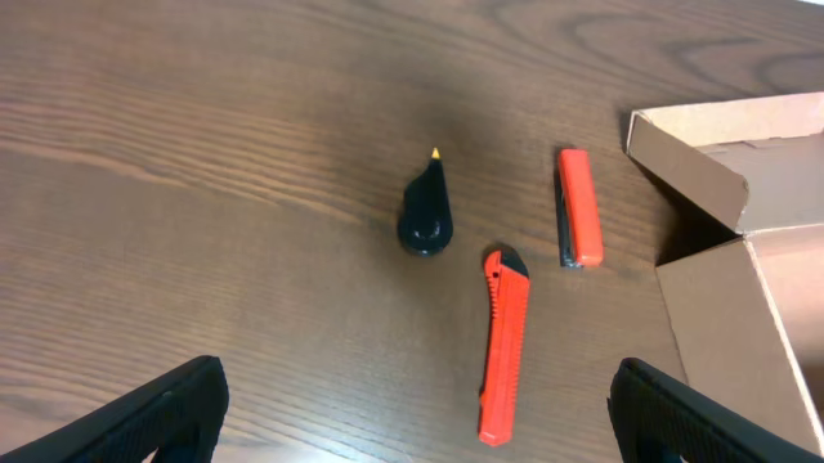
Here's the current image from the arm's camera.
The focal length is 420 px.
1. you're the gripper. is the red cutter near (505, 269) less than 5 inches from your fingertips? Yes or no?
no
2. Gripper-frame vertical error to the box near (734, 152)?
1.1 inches down
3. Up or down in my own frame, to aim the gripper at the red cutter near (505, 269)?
down
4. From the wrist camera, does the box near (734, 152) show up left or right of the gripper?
right
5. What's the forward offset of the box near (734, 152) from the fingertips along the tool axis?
11.9 inches
